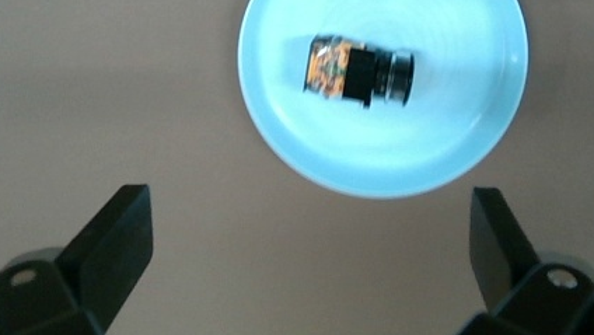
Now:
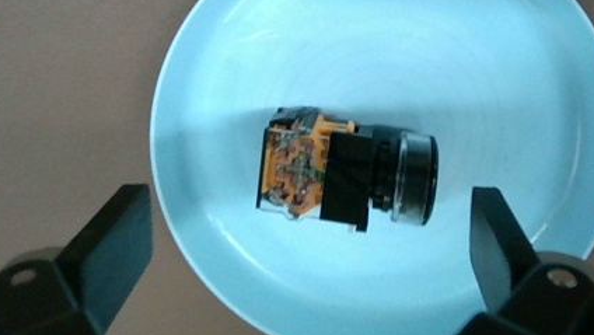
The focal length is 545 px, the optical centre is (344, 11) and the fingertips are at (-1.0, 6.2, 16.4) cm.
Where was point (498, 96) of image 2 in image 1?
[455, 33]
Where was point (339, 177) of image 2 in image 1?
[354, 74]
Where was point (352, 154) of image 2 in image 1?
[362, 62]
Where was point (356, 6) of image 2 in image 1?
out of view
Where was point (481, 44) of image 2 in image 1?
[446, 0]
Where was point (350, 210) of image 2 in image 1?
[360, 94]
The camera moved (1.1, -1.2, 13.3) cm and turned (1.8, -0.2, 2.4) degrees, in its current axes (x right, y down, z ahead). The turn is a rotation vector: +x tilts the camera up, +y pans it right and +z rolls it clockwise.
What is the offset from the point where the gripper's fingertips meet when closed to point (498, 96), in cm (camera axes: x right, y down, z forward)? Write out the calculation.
Same point in image 1: (455, 33)
Lens distortion: small
Corrected for the turn = (455, 33) rotated by (-1.8, 0.2, -2.4) degrees = (458, 45)
Parallax in y = 45 - 96 = -51 px
Pixels from centre = 45 - 11 = 34 px
Depth = (focal length * move down - pixels from centre * move ahead) / parallax = (545 * (-1.2) - 34 * 13.3) / (-51) = (-654 - 452.2) / (-51) = -1106.2 / (-51) = 21.7 cm
Right of the camera = (x - centre x) * depth / focal length = (498 - 344) * 21.7 / 545 = 6.1 cm
Down from the camera = (y - centre y) * depth / focal length = (96 - 11) * 21.7 / 545 = 3.4 cm
From the fingertips = (right, down, depth) - fingertips = (6.1, 3.4, 21.7) - (-1.0, 6.2, 16.4) = (7.1, -2.8, 5.3) cm
Would closing now pinch that exact spot? no
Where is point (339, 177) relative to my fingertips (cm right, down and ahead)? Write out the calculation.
Same point in image 1: (354, 74)
Lens distortion: small
Corrected for the turn = (354, 74) rotated by (-1.8, 0.2, -2.4) degrees = (359, 91)
Parallax in y = 91 - 177 = -86 px
Pixels from centre = 91 - 11 = 80 px
Depth = (focal length * move down - pixels from centre * move ahead) / parallax = (545 * (-1.2) - 80 * 13.3) / (-86) = (-654 - 1064) / (-86) = -1718 / (-86) = 20.0 cm
Right of the camera = (x - centre x) * depth / focal length = (339 - 344) * 20.0 / 545 = -0.2 cm
Down from the camera = (y - centre y) * depth / focal length = (177 - 11) * 20.0 / 545 = 6.1 cm
From the fingertips = (right, down, depth) - fingertips = (-0.2, 6.1, 20.0) - (-1.0, 6.2, 16.4) = (0.8, -0.1, 3.6) cm
Would closing now pinch that exact spot? no
